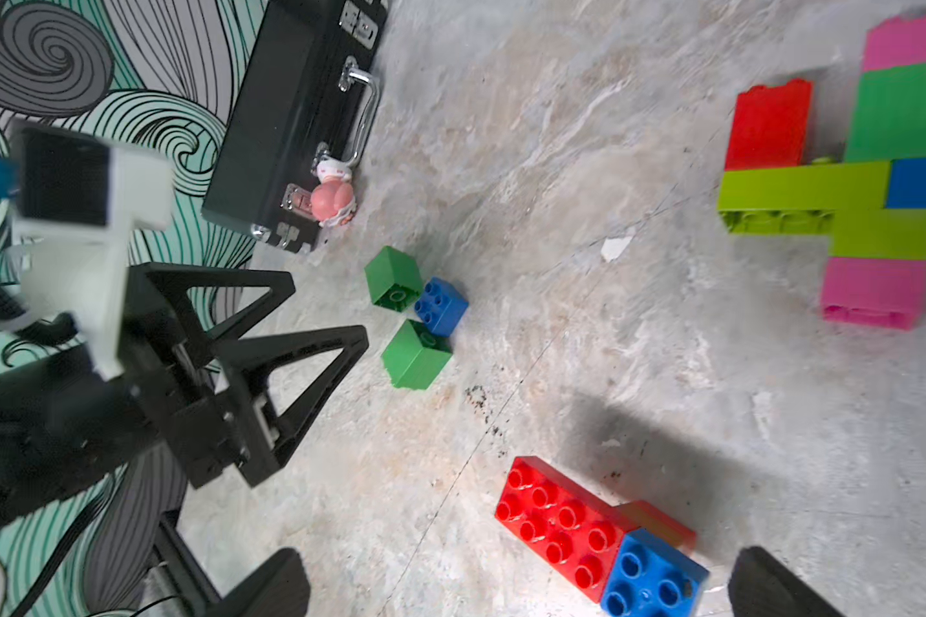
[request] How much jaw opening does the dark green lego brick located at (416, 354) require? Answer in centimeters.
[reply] 4.3 centimeters.
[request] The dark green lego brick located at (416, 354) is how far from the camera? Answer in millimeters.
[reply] 323 millimeters.
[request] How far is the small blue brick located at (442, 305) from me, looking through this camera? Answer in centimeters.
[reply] 33.5 centimeters.
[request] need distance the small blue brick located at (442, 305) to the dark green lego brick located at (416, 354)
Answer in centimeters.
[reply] 4.0 centimeters.
